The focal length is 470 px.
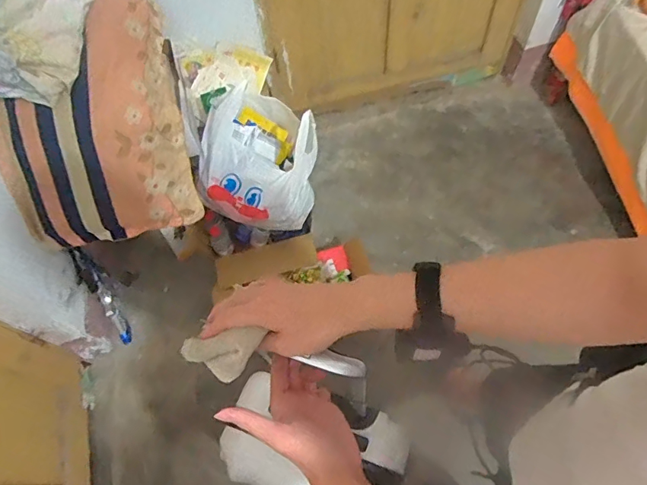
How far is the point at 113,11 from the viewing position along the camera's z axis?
44.36 inches

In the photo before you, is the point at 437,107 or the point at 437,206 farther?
the point at 437,107

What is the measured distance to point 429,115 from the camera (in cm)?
199.6

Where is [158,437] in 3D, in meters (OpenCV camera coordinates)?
(-0.484, 0.574, 1.373)

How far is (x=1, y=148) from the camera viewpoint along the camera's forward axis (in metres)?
1.13

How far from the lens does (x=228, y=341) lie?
452 mm

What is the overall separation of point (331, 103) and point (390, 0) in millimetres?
439

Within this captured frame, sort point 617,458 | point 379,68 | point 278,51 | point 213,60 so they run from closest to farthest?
1. point 617,458
2. point 213,60
3. point 278,51
4. point 379,68

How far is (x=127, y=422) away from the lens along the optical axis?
4.674 ft

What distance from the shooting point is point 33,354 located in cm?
120.8

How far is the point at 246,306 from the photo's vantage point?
46.1cm

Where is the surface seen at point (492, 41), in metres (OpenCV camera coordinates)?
(0.685, -0.815, 1.890)

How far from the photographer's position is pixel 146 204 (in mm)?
1228

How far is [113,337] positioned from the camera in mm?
1492

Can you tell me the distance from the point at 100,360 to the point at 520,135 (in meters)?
1.74

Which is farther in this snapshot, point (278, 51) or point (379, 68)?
point (379, 68)

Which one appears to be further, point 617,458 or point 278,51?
point 278,51

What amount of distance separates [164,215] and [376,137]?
3.353 ft

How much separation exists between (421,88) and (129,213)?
1326 mm

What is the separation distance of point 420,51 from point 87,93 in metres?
1.31

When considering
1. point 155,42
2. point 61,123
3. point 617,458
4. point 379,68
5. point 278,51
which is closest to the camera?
point 617,458

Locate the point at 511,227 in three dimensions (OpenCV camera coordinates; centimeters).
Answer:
(69.1, -5.5, 172.0)

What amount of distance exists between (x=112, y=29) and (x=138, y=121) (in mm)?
229
